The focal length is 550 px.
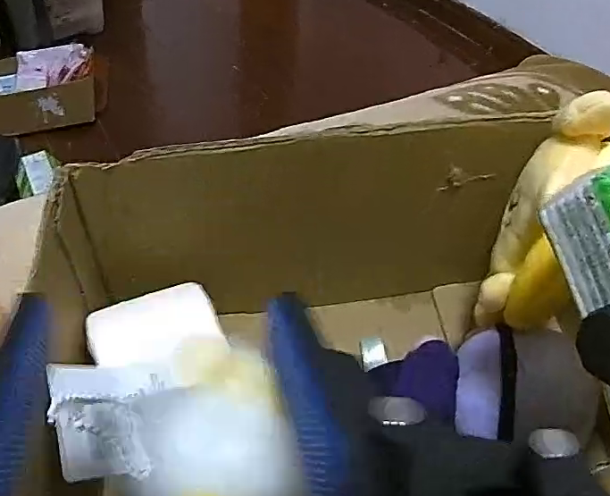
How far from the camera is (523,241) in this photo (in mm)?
204

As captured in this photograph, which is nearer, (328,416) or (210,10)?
(328,416)

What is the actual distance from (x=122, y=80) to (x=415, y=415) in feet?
4.36

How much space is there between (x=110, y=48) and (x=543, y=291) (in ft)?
4.68

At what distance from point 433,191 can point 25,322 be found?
0.19 meters

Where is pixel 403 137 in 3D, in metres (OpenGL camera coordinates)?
(0.040, 0.042, -0.216)

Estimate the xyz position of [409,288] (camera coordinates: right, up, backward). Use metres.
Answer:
(0.056, -0.022, -0.291)

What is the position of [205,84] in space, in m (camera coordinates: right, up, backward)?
(-0.233, 0.393, -1.273)

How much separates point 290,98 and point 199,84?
0.23 metres

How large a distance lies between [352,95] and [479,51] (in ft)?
1.49

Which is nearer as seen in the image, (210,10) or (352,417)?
(352,417)

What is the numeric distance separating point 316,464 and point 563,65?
579mm

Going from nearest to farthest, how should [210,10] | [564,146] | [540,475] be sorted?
1. [540,475]
2. [564,146]
3. [210,10]

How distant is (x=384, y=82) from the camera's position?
4.425ft

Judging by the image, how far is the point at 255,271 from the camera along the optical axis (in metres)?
0.26

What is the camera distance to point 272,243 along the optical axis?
245 mm

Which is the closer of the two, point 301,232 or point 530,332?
point 530,332

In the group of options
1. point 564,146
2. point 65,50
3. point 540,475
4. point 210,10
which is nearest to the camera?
point 540,475

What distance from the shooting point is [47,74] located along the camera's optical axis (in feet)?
3.28

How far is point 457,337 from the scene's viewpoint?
0.28 metres

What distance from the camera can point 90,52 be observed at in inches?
40.72

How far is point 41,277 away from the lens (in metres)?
0.16

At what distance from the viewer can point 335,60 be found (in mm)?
1410
